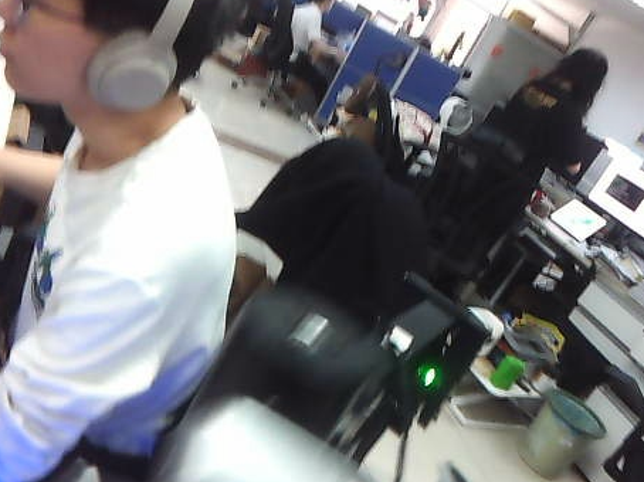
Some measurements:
> Depth reading at the point at (x=213, y=213) in inches? Leave out the unit.
32.6
> The point at (x=423, y=155) is how far from the camera in inches? Leave out the unit.
171.3
> Give me the depth of the point at (x=322, y=285). Measure in inches. Leave out the unit.
37.8
> For this image, determine the depth of the point at (x=346, y=255). Measure in inches. Leave out the unit.
37.2
> How far is it from the point at (x=423, y=155) over to the point at (x=383, y=133) in inches? Leave out the unit.
13.4
